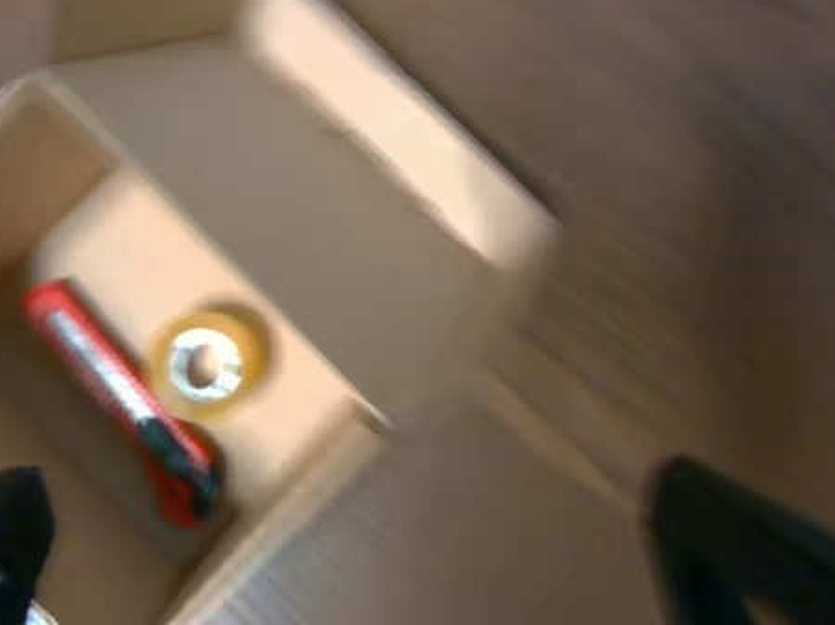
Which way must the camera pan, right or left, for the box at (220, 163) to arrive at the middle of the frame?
left
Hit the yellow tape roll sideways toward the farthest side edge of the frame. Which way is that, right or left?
right
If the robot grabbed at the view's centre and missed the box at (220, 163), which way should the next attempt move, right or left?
left
